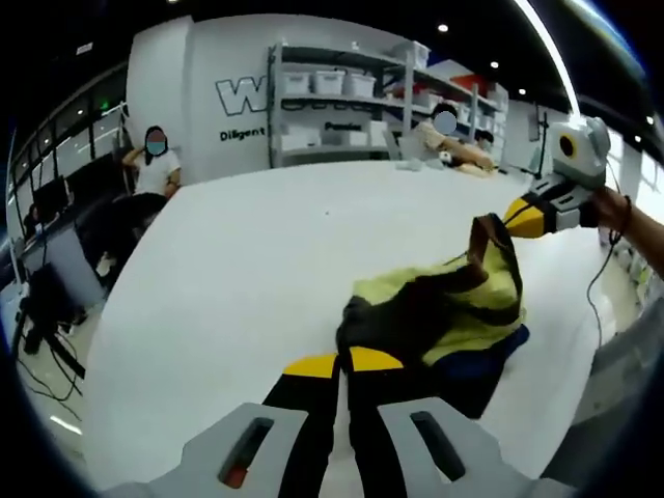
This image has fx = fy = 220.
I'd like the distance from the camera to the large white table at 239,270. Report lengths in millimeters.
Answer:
That's 319mm.
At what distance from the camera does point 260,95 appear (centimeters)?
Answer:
197.7cm or so.
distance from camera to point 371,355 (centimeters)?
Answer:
Roughly 9.4cm from the viewpoint.
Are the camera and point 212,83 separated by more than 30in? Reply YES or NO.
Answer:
YES.
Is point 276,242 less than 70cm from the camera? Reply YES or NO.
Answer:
YES.
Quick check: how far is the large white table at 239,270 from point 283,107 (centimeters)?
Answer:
Roughly 253.4cm.
